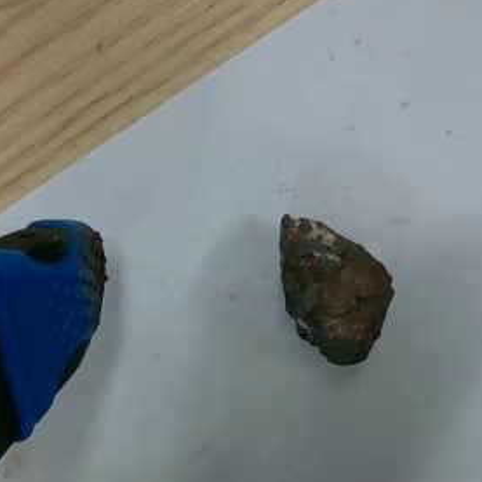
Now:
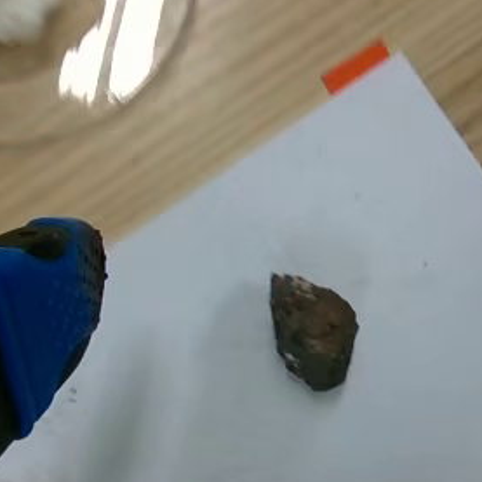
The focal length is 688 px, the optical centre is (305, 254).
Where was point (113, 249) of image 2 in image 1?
[78, 173]
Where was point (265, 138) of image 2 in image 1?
[283, 18]
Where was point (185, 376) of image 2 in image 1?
[170, 333]
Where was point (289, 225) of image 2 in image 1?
[311, 143]
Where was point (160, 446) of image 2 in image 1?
[141, 412]
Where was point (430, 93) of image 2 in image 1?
out of view
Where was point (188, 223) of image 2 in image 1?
[175, 137]
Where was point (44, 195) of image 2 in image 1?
out of view
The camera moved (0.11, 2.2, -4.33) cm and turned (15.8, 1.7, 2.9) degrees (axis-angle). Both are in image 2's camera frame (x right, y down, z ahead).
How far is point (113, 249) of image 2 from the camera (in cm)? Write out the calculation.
Match in image 1: (78, 173)
Lens distortion: small
Without the rotation = (78, 173) rotated by (-15.8, -1.7, -2.9) degrees = (54, 377)
Parallax in y = 377 - 249 = 128 px
Pixels from centre = 377 - 254 = 123 px
Depth = (focal length × move down - pixels from centre × move ahead) / parallax = (688 × 2.2 - 123 × (-4.33)) / 128 = (1513.6 - (-532.59)) / 128 = 2046.19 / 128 = 16.0 cm
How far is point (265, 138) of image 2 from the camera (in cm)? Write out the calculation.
Match in image 1: (283, 18)
Lens distortion: small
Without the rotation = (283, 18) rotated by (-15.8, -1.7, -2.9) degrees = (257, 218)
Parallax in y = 218 - 138 = 80 px
Pixels from centre = 218 - 254 = -36 px
Depth = (focal length × move down - pixels from centre × move ahead) / parallax = (688 × 2.2 - (-36) × (-4.33)) / 80 = (1513.6 - 155.88) / 80 = 1357.72 / 80 = 17.0 cm
